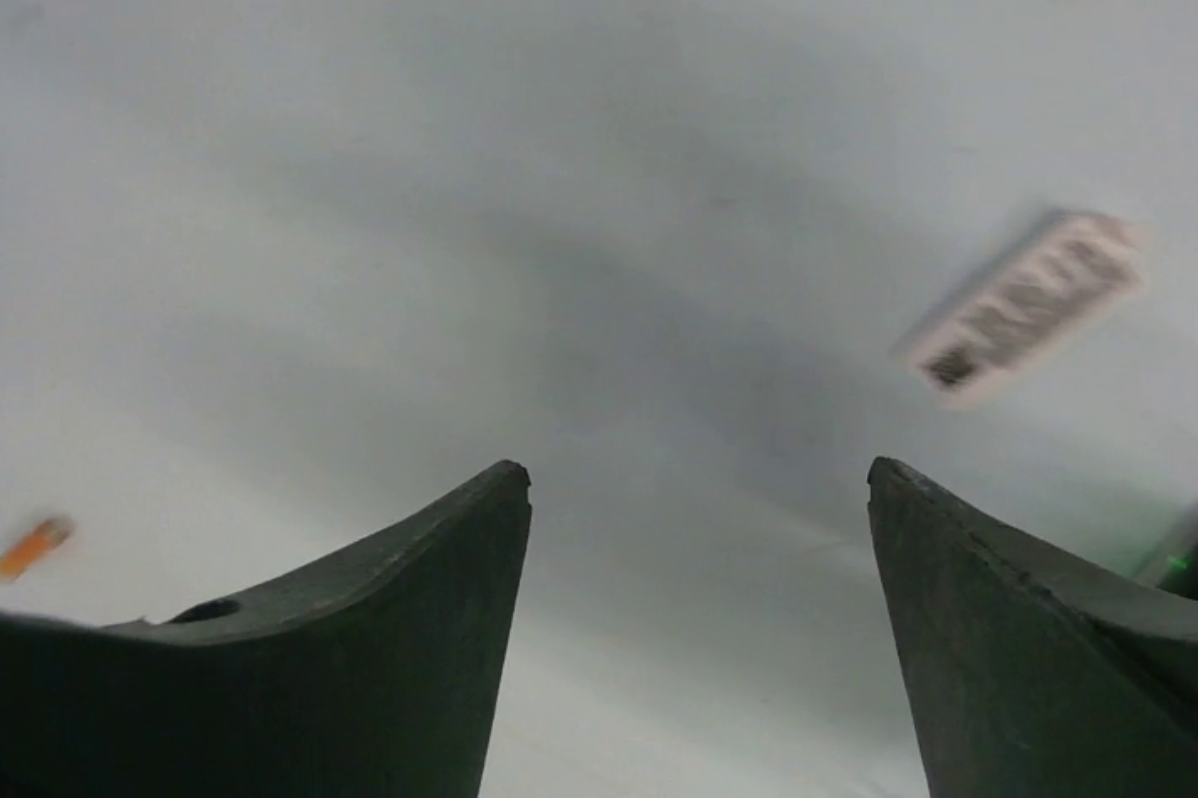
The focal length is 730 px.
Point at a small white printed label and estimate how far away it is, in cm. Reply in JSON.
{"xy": [1070, 275], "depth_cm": 17.6}
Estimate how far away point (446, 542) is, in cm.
10.1
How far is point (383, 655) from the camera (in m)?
0.082
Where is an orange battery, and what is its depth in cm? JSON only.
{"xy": [51, 532], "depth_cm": 29.4}
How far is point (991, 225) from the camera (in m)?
0.176
